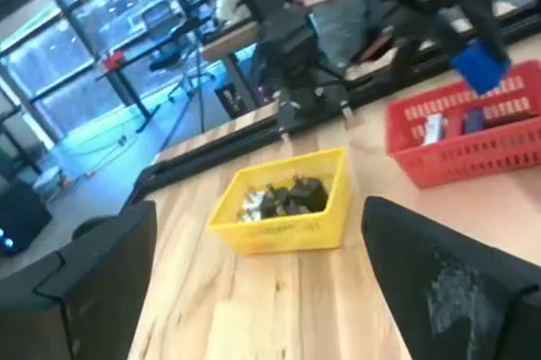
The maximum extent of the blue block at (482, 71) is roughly 1.4 in.
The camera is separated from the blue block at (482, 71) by 12.1 in.
